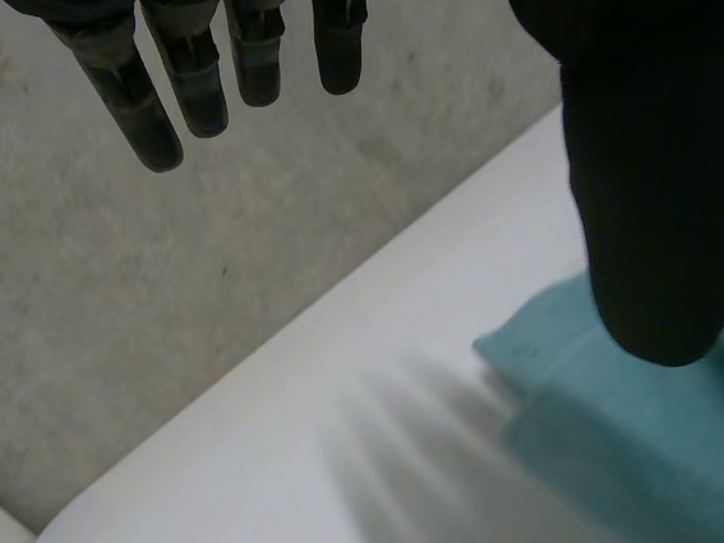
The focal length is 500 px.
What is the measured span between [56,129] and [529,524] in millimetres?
568

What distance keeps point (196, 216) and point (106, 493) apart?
1.043 ft

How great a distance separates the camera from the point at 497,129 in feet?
2.210

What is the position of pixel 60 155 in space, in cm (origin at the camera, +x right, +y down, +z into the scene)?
(-32.3, -12.5, 53.1)

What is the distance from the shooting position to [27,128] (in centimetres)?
51.9

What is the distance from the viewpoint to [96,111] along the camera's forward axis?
53.5 cm

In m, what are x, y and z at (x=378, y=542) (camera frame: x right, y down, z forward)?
(0.009, 0.140, 0.255)

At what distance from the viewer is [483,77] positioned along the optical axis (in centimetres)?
65.9

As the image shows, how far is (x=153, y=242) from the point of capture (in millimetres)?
569

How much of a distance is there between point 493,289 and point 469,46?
390 mm

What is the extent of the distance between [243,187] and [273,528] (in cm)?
39.0

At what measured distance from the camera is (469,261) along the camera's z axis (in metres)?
0.470

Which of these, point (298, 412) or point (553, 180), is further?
point (553, 180)

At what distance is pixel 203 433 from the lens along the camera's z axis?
50.3cm

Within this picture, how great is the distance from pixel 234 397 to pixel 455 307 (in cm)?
26.7

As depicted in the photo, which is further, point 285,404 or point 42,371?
point 42,371

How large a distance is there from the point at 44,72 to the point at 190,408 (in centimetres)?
39.8

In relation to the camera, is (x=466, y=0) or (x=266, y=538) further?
(x=466, y=0)

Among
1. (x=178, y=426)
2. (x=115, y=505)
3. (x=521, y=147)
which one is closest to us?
(x=115, y=505)

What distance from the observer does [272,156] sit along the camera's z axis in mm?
595

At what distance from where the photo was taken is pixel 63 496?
0.574m

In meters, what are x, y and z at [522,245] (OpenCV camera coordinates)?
(0.140, -0.022, 0.438)

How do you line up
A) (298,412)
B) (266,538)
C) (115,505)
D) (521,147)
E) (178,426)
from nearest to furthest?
(266,538), (298,412), (115,505), (178,426), (521,147)
